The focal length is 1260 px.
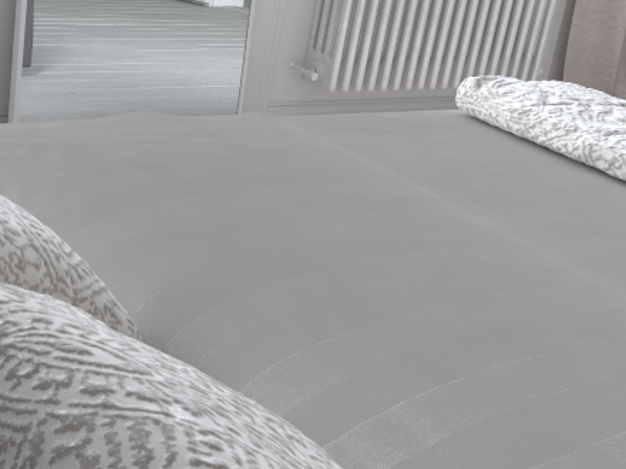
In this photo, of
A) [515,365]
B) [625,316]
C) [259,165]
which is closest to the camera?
[515,365]

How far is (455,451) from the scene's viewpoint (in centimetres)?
95

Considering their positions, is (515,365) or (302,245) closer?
(515,365)

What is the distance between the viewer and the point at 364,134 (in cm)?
185

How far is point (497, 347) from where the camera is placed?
3.56ft

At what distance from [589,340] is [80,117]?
2.17 meters

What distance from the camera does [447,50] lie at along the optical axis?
12.4ft

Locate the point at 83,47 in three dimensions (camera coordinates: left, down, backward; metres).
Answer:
(0.56, -0.46, -3.05)

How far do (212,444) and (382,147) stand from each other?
3.98ft

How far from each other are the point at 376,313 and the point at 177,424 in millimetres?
503

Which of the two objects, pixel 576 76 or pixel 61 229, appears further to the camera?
pixel 576 76

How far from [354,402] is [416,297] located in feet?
0.59

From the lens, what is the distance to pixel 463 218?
141cm

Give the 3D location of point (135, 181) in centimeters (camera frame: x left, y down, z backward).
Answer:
(19, -6, -136)

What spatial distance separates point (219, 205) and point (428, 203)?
0.86 ft

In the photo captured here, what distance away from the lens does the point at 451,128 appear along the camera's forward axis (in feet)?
6.45

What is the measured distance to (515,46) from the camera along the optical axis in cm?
394

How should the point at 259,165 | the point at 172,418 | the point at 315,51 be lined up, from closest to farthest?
1. the point at 172,418
2. the point at 259,165
3. the point at 315,51

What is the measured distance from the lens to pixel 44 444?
0.61 meters

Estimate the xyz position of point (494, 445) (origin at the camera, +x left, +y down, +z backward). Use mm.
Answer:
(-134, 156, -957)

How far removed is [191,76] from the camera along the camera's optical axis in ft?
10.7

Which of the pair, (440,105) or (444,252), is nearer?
(444,252)

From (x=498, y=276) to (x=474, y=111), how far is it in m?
0.83
